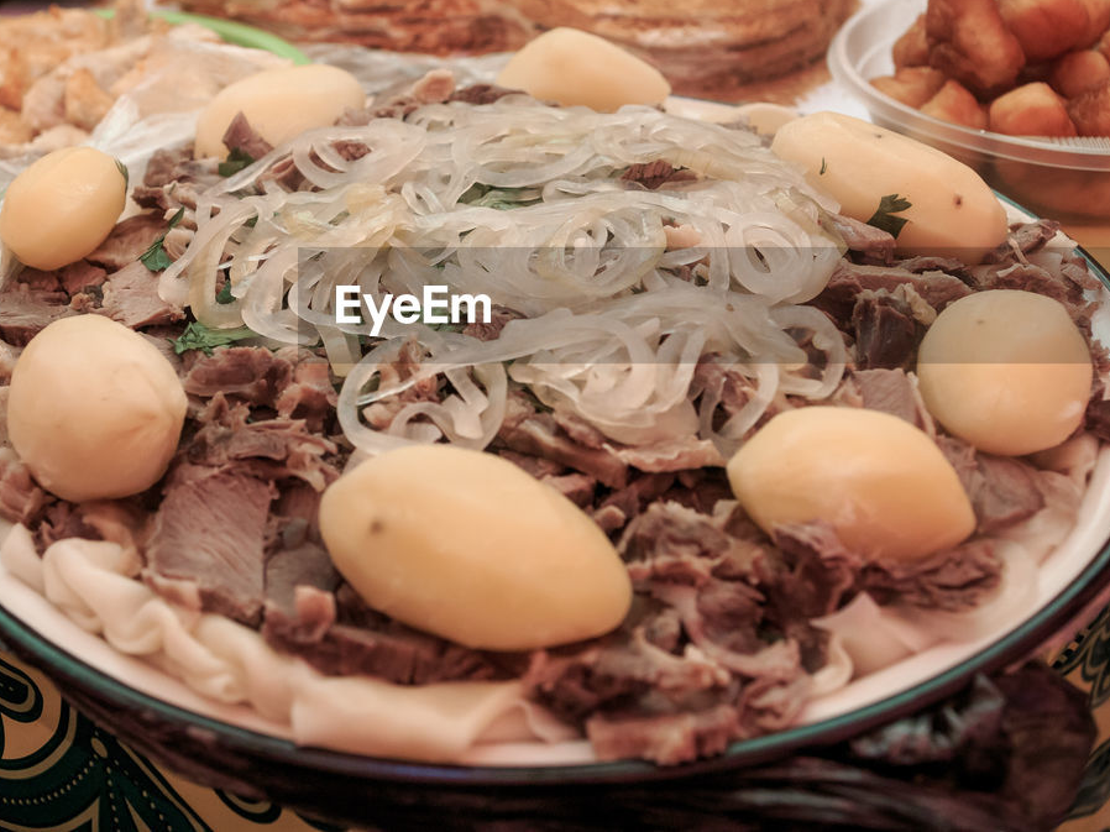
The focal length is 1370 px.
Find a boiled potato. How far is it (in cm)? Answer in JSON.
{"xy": [472, 549], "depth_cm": 33.8}
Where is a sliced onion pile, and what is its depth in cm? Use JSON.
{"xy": [533, 262], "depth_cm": 42.6}
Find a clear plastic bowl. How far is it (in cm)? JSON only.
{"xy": [1059, 161], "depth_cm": 52.6}
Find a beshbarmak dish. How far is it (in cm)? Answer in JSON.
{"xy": [535, 422], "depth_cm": 39.6}
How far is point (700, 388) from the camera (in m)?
0.402
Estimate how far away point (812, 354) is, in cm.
41.6
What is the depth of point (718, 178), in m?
0.464
